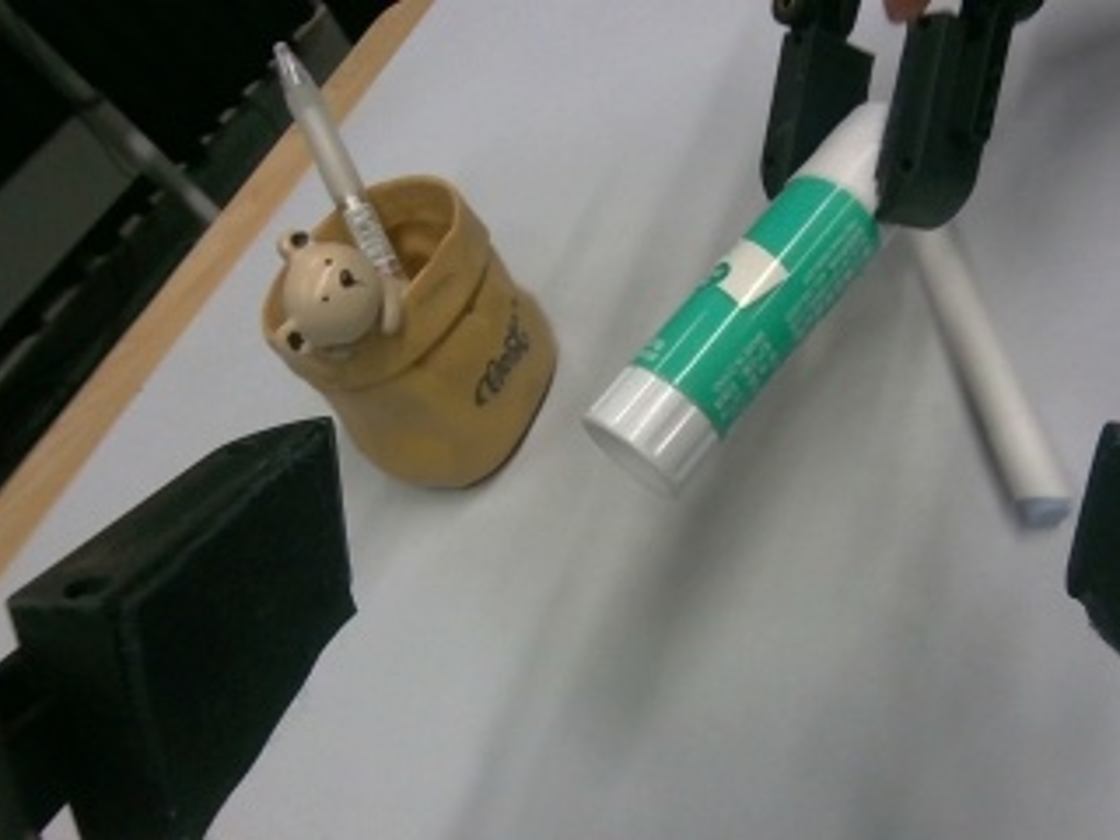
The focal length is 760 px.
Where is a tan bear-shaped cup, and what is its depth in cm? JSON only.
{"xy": [428, 369], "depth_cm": 23.4}
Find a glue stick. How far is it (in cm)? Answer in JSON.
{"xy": [677, 400], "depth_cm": 14.4}
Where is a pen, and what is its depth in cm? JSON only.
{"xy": [306, 96], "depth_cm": 25.0}
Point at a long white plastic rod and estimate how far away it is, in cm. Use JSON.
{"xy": [1030, 470], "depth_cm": 19.5}
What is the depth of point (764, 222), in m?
0.16
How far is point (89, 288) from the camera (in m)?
1.90
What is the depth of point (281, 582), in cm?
7.5
